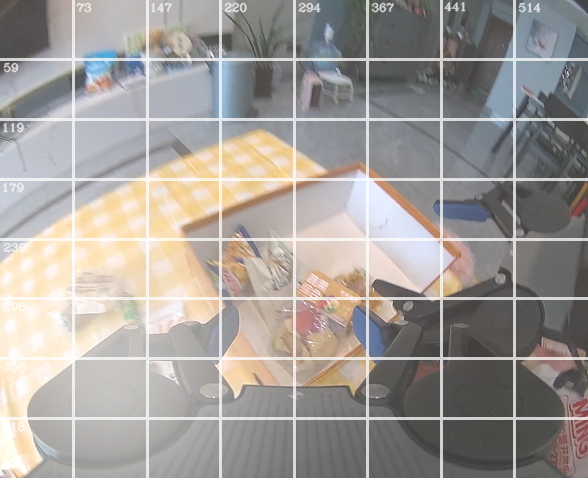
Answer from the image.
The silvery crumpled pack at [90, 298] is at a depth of 27.3 centimetres.
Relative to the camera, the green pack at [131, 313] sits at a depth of 29.7 centimetres.
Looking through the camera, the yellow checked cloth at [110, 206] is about 42.7 centimetres away.
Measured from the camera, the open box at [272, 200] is 34.5 centimetres away.
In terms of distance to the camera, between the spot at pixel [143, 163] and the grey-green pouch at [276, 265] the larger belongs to the spot at pixel [143, 163].
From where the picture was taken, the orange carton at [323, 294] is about 29.5 centimetres away.
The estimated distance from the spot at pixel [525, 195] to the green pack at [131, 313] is 42.6 centimetres.
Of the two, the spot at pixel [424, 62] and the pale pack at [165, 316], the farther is the spot at pixel [424, 62].
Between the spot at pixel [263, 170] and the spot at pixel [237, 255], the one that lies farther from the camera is the spot at pixel [263, 170].
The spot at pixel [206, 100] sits 141.4 centimetres from the camera.
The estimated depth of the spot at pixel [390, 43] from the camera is 202.0 centimetres.
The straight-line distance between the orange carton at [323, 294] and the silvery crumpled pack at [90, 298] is 29.3 centimetres.
